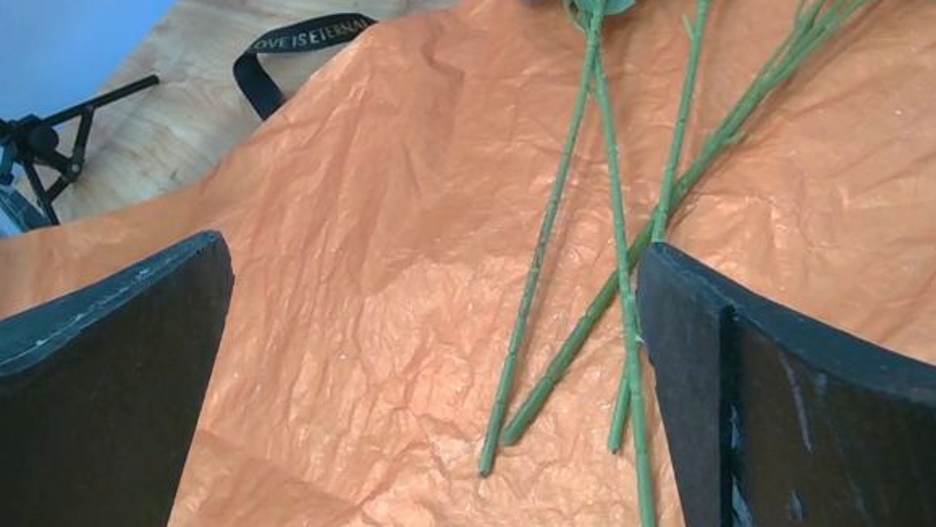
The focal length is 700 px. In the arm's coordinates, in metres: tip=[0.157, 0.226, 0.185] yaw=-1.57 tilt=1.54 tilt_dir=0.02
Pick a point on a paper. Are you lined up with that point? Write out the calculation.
Paper: pixel (925, 206)
Where the gripper would land if lowered vertically: (637, 457)
Gap right in the image ≈ 0.130 m
Gap up in the image ≈ 0.081 m
Image right, in the arm's axes = (cos(yaw), sin(yaw)) = (cos(-1.57), sin(-1.57)) = (0.001, -1.000)
Image up, in the arm's axes = (-sin(yaw), cos(yaw)) = (1.000, 0.001)
Move = gap right × image right + gap up × image up = 0.130 × (0.001, -1.000) + 0.081 × (1.000, 0.001) = (0.081, -0.130) m
Target = tip + move = (0.157, 0.226) + (0.081, -0.130) = (0.238, 0.096) m
Length of the move = √(0.081² + (-0.130)²) = 0.153 m
Lined up (within 0.02 m)? 0.153 ≥ 0.02, so no
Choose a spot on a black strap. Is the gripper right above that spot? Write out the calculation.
Black strap: pixel (330, 31)
Where the gripper would land if lowered vertically: (637, 457)
Gap right in the image ≈ -0.184 m
Gap up in the image ≈ 0.331 m
Image right, in the arm's axes = (cos(yaw), sin(yaw)) = (cos(-1.57), sin(-1.57)) = (0.001, -1.000)
Image up, in the arm's axes = (-sin(yaw), cos(yaw)) = (1.000, 0.001)
Move = gap right × image right + gap up × image up = -0.184 × (0.001, -1.000) + 0.331 × (1.000, 0.001) = (0.331, 0.184) m
Target = tip + move = (0.157, 0.226) + (0.331, 0.184) = (0.488, 0.410) m
Length of the move = √(0.331² + 0.184²) = 0.379 m
Lined up (within 0.02 m)? 0.379 ≥ 0.02, so no
